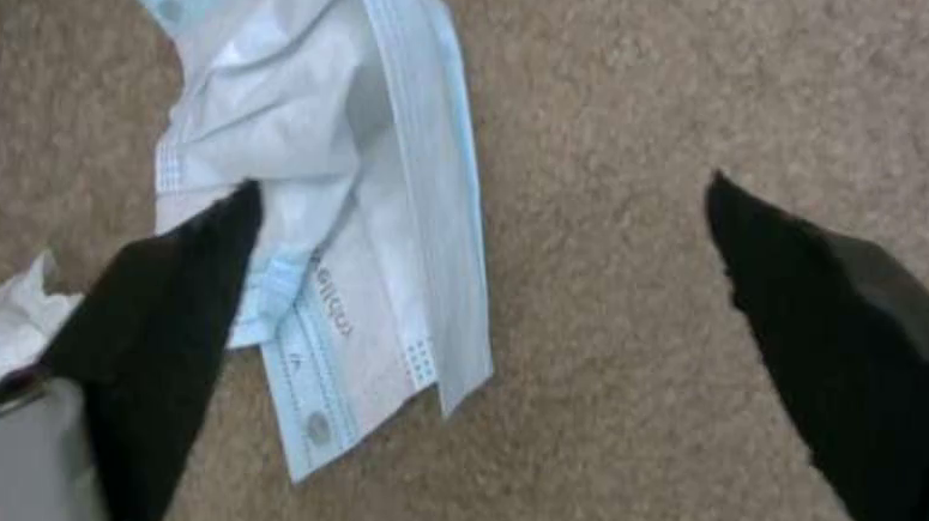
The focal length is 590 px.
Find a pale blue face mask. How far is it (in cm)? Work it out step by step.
Location: (325, 91)
Endpoints: (158, 204), (475, 163)
Apparent span = sqrt((475 - 158)^2 + (204 - 163)^2) = 320 px
Real span ≈ 9.3 cm
Distance = focal length * real span / apparent span = 590 * 9.3 / 320 = 17.1 cm
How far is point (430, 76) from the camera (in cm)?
14.1
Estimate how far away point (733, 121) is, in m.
0.160
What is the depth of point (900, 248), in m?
0.148
